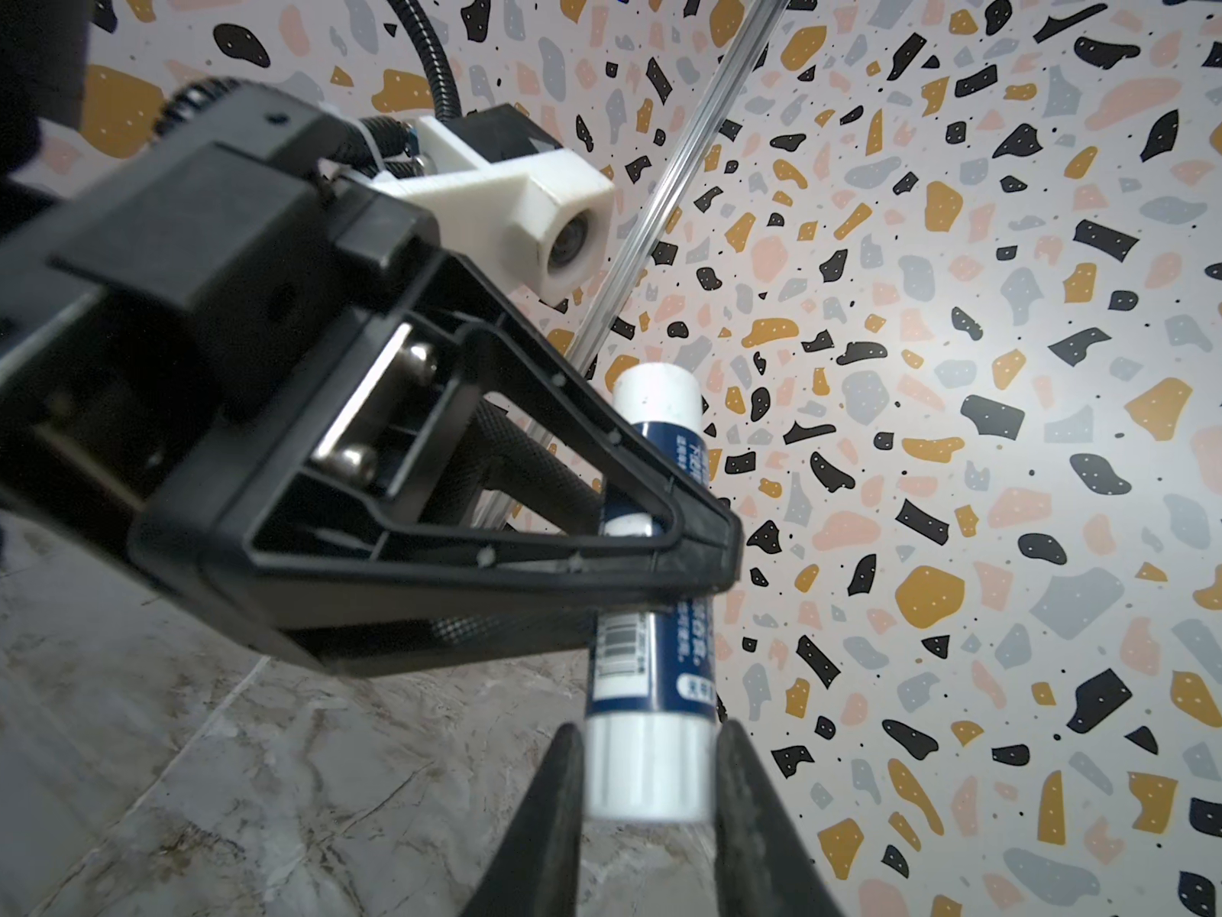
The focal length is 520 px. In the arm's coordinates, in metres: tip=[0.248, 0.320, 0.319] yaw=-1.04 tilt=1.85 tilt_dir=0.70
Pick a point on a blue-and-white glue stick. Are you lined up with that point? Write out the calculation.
Blue-and-white glue stick: at (654, 636)
Going straight down, the gripper lands at: (643, 747)
Gap right in the image ≈ -0.009 m, ignoring height (the point only appears right of the landing spot because of the viewpoint)
Gap up in the image ≈ 0.003 m
Image right, in the arm's axes = (cos(yaw), sin(yaw)) = (cos(-1.04), sin(-1.04)) = (0.506, -0.862)
Image up, in the arm's axes = (-sin(yaw), cos(yaw)) = (0.862, 0.506)
Move = gap right * image right + gap up * image up = -0.009 * (0.506, -0.862) + 0.003 * (0.862, 0.506) = (-0.002, 0.009) m
Goal = tip + move = (0.248, 0.320) + (-0.002, 0.009) = (0.246, 0.329) m
Length of the move = sqrt((-0.002)^2 + 0.009^2) = 0.009 m
Lined up (within 0.02 m)? 0.009 < 0.02, so yes
